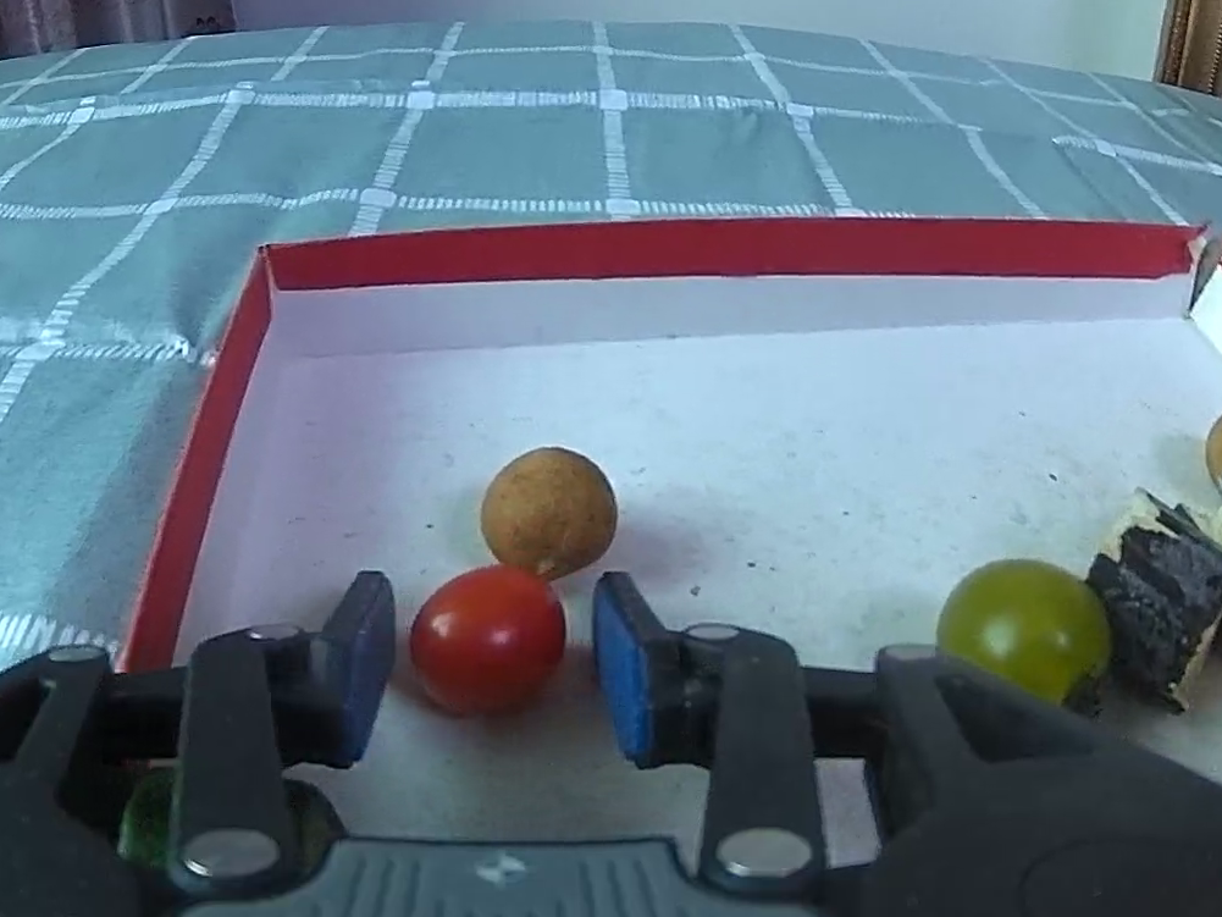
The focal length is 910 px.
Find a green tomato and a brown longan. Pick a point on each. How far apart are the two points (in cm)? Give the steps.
Green tomato: at (1023, 631), depth ≈ 13.2 cm
Brown longan: at (547, 512), depth ≈ 17.0 cm
Difference in the image plane ≈ 8.2 cm
Depth difference = 17.0 - 13.2 = 3.8 cm
Distance = sqrt(difference in the image plane^2 + depth difference^2) = sqrt(8.2^2 + 3.8^2) = 9.0 cm
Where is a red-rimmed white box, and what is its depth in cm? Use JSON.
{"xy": [769, 241], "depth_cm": 24.3}
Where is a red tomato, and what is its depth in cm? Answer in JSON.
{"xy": [485, 637], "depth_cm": 14.1}
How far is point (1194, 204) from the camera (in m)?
0.350
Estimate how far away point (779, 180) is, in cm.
34.9
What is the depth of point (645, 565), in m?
0.184
